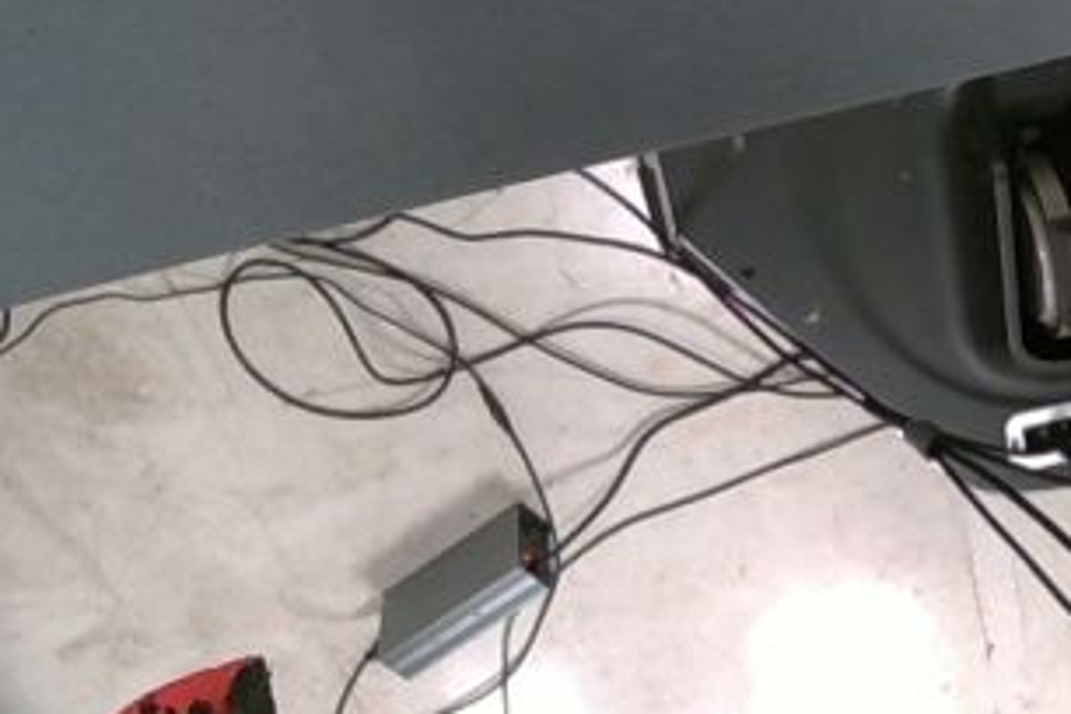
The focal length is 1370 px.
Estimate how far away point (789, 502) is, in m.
1.61
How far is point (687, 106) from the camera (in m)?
0.23
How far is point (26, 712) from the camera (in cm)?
170.6
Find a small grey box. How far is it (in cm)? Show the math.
Position in the image: (491, 568)
Edge pixels: (378, 652), (549, 535)
Apparent size = sqrt((549 - 378)^2 + (652 - 535)^2) = 207 px
Real size: about 23.3 cm
Distance = focal length * real size / apparent size = 1370 * 23.3 / 207 = 154.2 cm
